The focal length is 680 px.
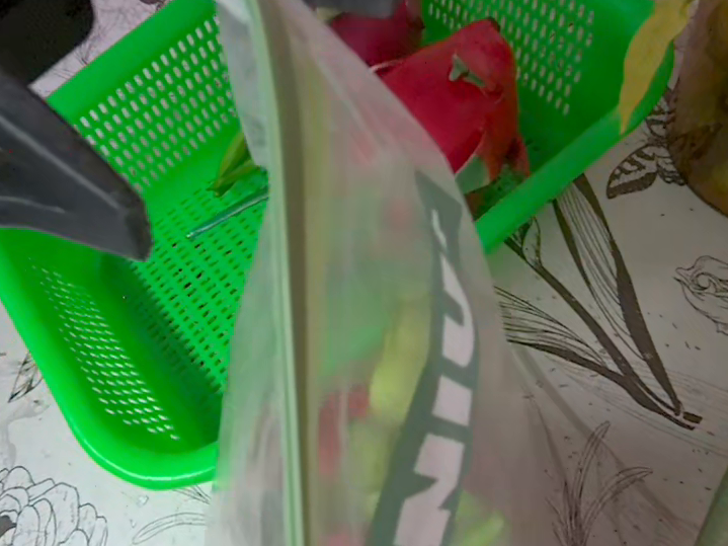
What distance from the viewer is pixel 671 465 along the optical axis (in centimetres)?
37.9

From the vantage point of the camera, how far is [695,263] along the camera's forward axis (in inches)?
16.97

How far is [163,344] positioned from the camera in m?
0.447

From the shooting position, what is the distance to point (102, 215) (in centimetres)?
11.6

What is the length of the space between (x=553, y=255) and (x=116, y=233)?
0.365 meters

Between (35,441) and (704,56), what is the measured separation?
45.8 centimetres

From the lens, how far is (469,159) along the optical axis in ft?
1.240

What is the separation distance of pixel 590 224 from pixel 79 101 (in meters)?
0.337

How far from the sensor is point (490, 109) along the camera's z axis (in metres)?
0.388

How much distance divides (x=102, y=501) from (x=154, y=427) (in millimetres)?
80

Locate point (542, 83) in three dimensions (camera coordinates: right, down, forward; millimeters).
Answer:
(113, -113, 475)

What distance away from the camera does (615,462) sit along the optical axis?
0.383 metres

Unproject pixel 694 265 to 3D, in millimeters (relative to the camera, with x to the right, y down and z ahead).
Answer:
(194, -1, 431)

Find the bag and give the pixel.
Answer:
(355, 416)

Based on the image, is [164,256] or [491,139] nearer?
[491,139]

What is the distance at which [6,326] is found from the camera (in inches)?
18.85
